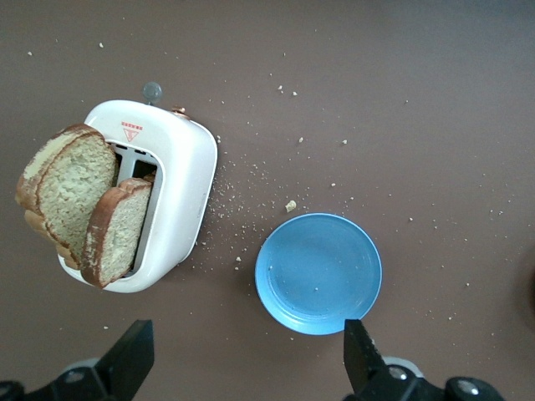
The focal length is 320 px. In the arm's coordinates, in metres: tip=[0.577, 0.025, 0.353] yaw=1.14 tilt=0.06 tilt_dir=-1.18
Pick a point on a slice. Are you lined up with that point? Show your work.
Slice: at (115, 223)
Spot straight below the gripper: (274, 212)
Offset right in the picture ≈ -0.141 m
Offset up in the picture ≈ 0.027 m, after correcting for the viewing angle (in raw pixels, the point is below the landing spot)
Picture right, in the arm's axes = (cos(yaw), sin(yaw)) = (cos(1.14), sin(1.14)) = (0.418, 0.909)
Picture up, in the arm's axes = (-sin(yaw), cos(yaw)) = (-0.909, 0.418)
Move = offset right × picture right + offset up × picture up = -0.141 × (0.418, 0.909) + 0.027 × (-0.909, 0.418) = (-0.083, -0.117) m
Goal = tip + move = (0.577, 0.025) + (-0.083, -0.117) = (0.494, -0.092) m
Distance to move = √((-0.083)² + (-0.117)²) = 0.143 m
Lined up (within 0.02 m)? 0.143 ≥ 0.02, so no
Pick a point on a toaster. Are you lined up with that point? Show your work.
Toaster: at (153, 139)
Spot straight below the gripper: (274, 212)
Offset right in the picture ≈ -0.125 m
Offset up in the picture ≈ 0.107 m
Picture right, in the arm's axes = (cos(yaw), sin(yaw)) = (cos(1.14), sin(1.14)) = (0.418, 0.909)
Picture up, in the arm's axes = (-sin(yaw), cos(yaw)) = (-0.909, 0.418)
Move = offset right × picture right + offset up × picture up = -0.125 × (0.418, 0.909) + 0.107 × (-0.909, 0.418) = (-0.150, -0.069) m
Goal = tip + move = (0.577, 0.025) + (-0.150, -0.069) = (0.427, -0.044) m
Distance to move = √((-0.150)² + (-0.069)²) = 0.165 m
Lined up (within 0.02 m)? 0.165 ≥ 0.02, so no
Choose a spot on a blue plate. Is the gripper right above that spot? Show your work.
Blue plate: at (318, 275)
Spot straight below the gripper: (274, 212)
Offset right in the picture ≈ 0.070 m
Offset up in the picture ≈ -0.102 m
Picture right, in the arm's axes = (cos(yaw), sin(yaw)) = (cos(1.14), sin(1.14)) = (0.418, 0.909)
Picture up, in the arm's axes = (-sin(yaw), cos(yaw)) = (-0.909, 0.418)
Move = offset right × picture right + offset up × picture up = 0.070 × (0.418, 0.909) + (-0.102) × (-0.909, 0.418) = (0.122, 0.021) m
Goal = tip + move = (0.577, 0.025) + (0.122, 0.021) = (0.699, 0.046) m
Distance to move = √(0.122² + 0.021²) = 0.124 m
Lined up (within 0.02 m)? 0.124 ≥ 0.02, so no
